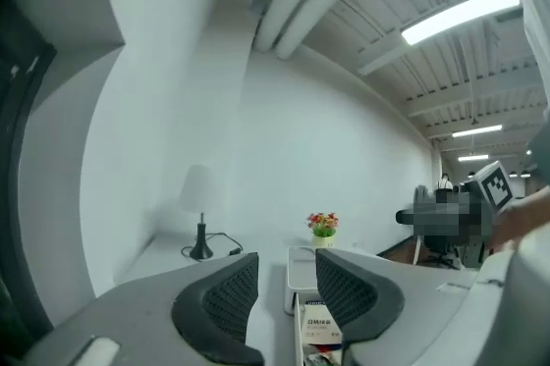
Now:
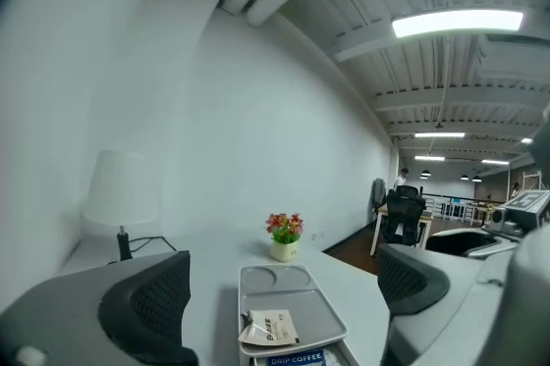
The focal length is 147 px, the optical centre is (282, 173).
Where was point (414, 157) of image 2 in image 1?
[458, 159]
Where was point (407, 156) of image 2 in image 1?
[450, 159]
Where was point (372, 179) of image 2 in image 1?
[414, 186]
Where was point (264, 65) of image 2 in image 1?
[297, 92]
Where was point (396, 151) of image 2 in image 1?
[437, 155]
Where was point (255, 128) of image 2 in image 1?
[295, 146]
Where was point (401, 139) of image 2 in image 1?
[441, 142]
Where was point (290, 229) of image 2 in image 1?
[327, 224]
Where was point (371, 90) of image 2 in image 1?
[401, 97]
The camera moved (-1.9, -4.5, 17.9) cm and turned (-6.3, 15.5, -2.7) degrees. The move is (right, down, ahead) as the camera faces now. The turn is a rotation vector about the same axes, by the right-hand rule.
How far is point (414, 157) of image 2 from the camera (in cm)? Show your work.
Match in image 1: (458, 159)
Lens distortion: too large to triangulate
Depth by eye ≈ 419.6 cm
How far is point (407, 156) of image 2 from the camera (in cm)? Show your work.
Match in image 1: (450, 159)
Lens distortion: too large to triangulate
Depth by eye ≈ 440.4 cm
